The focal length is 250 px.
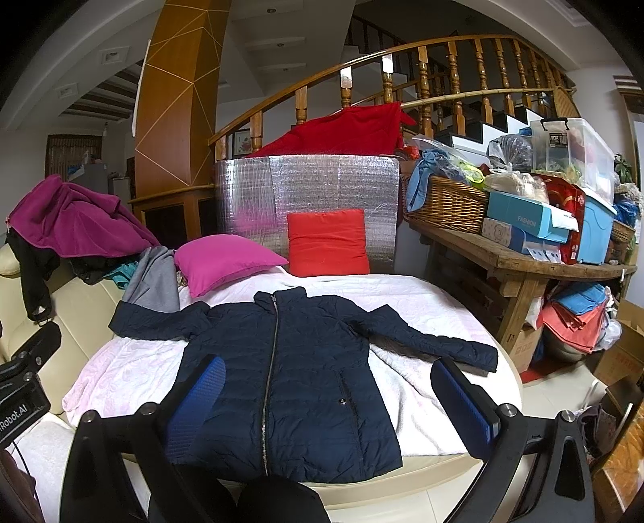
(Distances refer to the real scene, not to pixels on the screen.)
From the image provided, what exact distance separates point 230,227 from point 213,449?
117.5cm

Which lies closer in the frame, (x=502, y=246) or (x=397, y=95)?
(x=502, y=246)

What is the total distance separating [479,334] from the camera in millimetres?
646

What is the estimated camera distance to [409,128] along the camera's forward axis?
121.9 cm

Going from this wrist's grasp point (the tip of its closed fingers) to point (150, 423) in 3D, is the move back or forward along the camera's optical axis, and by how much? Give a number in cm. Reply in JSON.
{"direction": "back", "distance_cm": 6.8}

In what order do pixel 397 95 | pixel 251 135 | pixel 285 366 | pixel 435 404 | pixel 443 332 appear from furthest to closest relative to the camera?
1. pixel 397 95
2. pixel 251 135
3. pixel 443 332
4. pixel 285 366
5. pixel 435 404

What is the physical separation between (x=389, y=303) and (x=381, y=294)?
78mm

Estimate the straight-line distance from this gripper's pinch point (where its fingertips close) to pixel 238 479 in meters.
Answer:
0.357

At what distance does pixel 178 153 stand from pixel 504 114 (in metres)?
2.048

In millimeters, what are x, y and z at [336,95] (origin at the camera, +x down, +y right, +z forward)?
(-2457, 148, 2619)

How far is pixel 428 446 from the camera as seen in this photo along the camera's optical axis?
0.343m

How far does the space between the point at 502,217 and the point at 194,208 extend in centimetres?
133.2

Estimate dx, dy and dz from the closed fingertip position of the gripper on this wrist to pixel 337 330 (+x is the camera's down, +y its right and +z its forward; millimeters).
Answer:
(90, 31, 516)

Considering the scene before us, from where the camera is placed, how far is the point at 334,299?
2.586ft

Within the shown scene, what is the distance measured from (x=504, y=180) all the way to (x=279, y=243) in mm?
1133

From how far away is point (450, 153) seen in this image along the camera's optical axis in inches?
32.04

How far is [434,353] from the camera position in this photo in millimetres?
512

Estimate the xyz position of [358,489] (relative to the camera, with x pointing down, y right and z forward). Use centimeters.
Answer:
(33.8, 5.3, 29.8)

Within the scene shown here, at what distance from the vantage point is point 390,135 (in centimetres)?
110.1

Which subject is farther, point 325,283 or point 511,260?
point 325,283

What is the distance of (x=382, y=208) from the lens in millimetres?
1258

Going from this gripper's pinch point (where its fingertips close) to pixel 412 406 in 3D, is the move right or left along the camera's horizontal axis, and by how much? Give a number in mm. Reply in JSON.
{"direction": "right", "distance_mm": 168}

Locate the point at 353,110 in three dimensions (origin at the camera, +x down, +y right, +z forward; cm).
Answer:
(-90.9, 14.7, 109.2)

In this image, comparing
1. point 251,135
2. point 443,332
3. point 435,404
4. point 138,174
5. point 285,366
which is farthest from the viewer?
point 251,135

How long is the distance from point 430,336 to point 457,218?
0.557 meters

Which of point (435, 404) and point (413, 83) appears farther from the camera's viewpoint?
point (413, 83)

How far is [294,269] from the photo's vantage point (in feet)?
3.713
